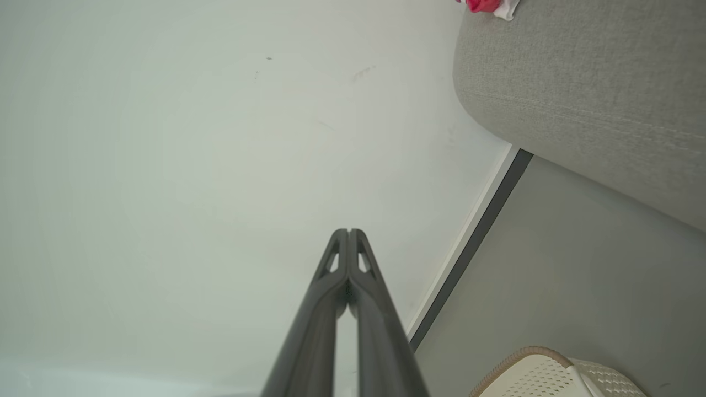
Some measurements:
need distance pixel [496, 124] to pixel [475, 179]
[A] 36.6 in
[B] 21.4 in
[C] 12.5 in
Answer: [C] 12.5 in
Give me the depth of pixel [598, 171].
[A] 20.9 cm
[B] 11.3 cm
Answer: [A] 20.9 cm
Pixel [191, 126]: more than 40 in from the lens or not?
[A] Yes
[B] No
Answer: [B] No
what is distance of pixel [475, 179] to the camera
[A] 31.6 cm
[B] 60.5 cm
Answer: [B] 60.5 cm
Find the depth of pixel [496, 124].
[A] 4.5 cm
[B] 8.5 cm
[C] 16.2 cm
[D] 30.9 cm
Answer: [D] 30.9 cm
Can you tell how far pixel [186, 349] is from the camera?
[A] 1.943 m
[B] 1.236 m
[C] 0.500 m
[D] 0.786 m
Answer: [D] 0.786 m
